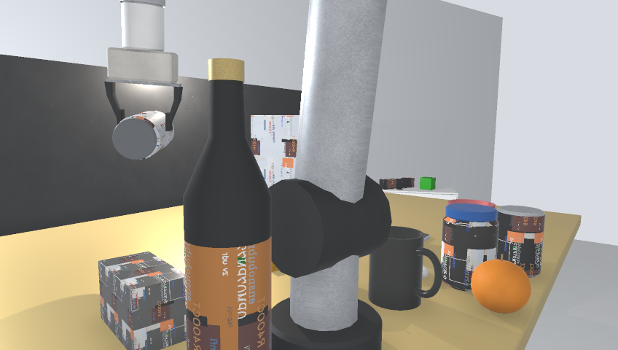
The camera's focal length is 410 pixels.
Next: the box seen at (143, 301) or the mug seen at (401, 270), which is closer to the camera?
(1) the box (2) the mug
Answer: (1)
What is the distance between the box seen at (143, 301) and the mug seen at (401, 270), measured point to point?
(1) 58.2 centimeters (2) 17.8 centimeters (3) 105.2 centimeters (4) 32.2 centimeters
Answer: (4)
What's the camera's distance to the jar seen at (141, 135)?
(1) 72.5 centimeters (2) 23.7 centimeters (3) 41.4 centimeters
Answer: (1)
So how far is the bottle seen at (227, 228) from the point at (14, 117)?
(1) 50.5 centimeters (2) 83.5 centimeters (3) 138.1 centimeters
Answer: (2)
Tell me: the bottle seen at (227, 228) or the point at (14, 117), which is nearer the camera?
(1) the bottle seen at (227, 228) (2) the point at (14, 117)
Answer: (1)
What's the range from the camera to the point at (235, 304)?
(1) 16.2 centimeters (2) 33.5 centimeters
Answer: (2)
